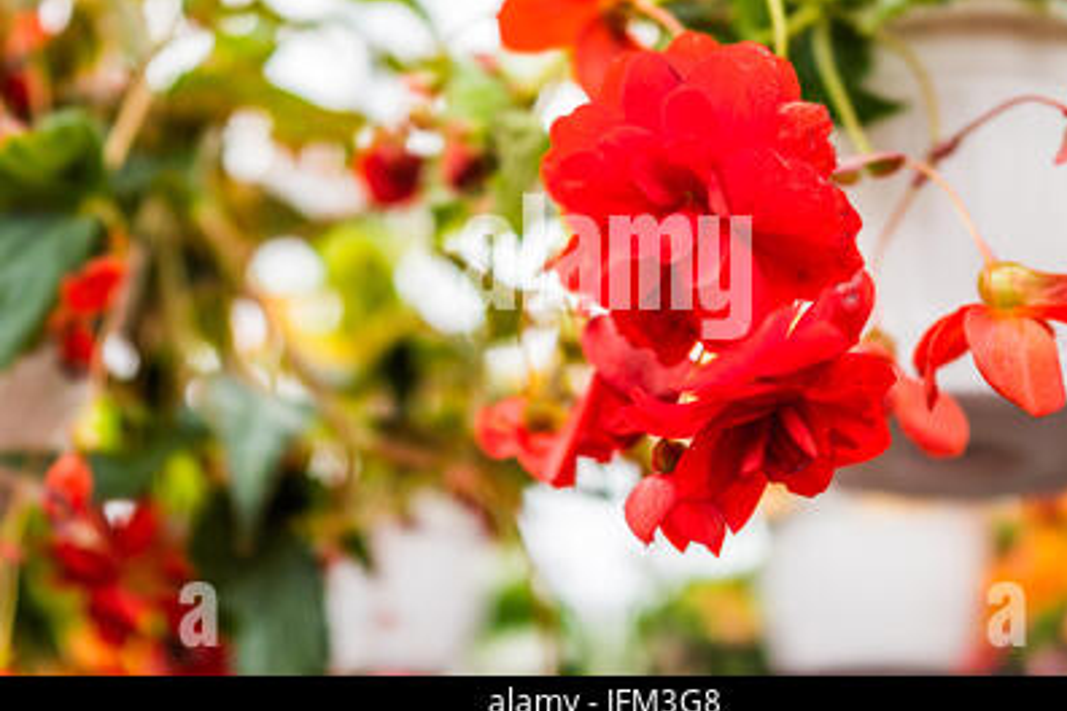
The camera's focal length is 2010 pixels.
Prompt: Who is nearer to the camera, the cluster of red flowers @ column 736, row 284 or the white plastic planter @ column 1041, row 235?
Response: The cluster of red flowers

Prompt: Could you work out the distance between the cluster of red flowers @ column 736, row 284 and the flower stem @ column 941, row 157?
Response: Approx. 134mm

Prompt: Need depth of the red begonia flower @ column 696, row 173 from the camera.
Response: Approx. 508mm

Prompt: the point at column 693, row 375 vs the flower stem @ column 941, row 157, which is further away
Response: The flower stem @ column 941, row 157

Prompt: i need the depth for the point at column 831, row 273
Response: Approx. 509mm

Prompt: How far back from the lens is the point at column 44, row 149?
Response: Approx. 761mm

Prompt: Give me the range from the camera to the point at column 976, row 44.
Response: Approx. 681mm

